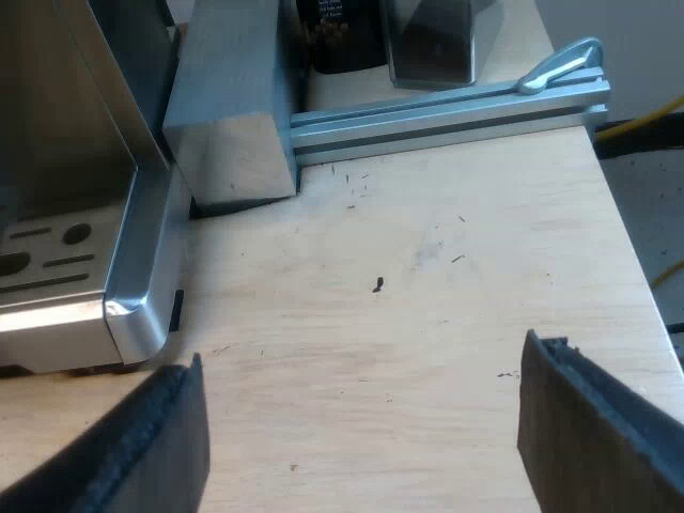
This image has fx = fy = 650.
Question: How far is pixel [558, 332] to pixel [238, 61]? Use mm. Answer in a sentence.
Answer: The Euclidean distance from pixel [558, 332] to pixel [238, 61] measures 306mm.

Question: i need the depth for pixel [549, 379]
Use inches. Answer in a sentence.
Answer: Along the camera's viewing axis, pixel [549, 379] is 4.1in out.

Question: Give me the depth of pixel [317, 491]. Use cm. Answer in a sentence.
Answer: The range from the camera to pixel [317, 491] is 34.6cm.

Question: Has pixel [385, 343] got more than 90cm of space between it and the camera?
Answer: no

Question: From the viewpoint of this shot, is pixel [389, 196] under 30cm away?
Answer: no

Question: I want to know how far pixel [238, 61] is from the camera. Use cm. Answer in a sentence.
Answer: From the lens, pixel [238, 61] is about 49.8cm away.

